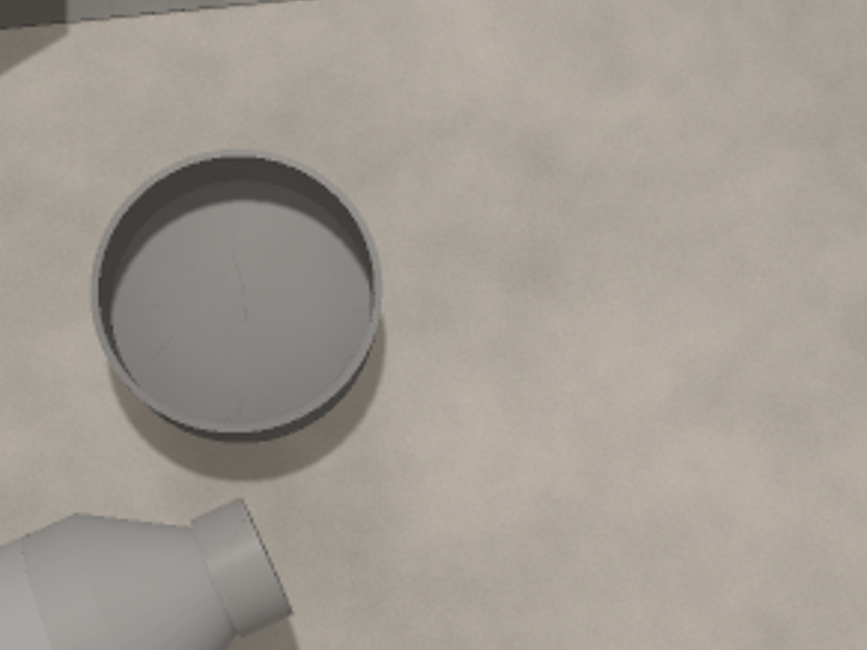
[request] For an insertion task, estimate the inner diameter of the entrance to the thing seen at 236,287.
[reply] Approximately 0.068 meters
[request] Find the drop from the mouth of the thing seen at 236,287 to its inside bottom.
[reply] Approximately 0.018 meters
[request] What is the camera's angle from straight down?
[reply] Approximately 13°
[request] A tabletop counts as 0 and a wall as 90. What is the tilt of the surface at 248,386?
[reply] Approximately 0°
